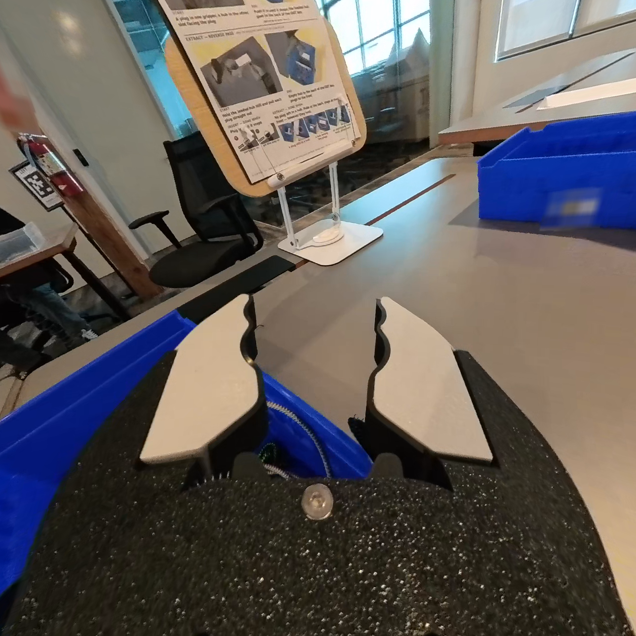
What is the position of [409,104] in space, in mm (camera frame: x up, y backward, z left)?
(2825, -3531, -1208)

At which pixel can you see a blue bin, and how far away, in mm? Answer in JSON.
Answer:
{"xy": [69, 413], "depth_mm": 269}

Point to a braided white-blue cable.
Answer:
[310, 432]

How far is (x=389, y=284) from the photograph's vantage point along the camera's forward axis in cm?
42.4

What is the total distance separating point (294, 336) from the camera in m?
0.387

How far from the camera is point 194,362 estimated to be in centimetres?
8.4

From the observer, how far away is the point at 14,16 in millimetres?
2200

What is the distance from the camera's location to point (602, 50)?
2568 mm

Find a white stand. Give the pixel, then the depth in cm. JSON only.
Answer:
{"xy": [327, 240], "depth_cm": 59.1}

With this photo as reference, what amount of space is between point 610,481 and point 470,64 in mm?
4804

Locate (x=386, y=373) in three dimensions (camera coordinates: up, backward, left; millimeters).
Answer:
(-17, -81, -21)

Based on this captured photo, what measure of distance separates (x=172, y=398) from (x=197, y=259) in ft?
4.967

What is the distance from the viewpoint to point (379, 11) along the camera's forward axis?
3.752m

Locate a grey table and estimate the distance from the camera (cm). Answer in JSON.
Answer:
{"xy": [447, 309], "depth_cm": 34.9}

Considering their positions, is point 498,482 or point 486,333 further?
point 486,333

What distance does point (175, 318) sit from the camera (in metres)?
0.318

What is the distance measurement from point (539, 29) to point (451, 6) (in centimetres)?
98.9

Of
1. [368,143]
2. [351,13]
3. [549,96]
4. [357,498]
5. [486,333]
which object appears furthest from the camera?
[351,13]

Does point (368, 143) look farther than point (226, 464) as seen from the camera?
Yes

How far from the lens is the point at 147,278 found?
2273mm

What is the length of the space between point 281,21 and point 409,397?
64.8 centimetres
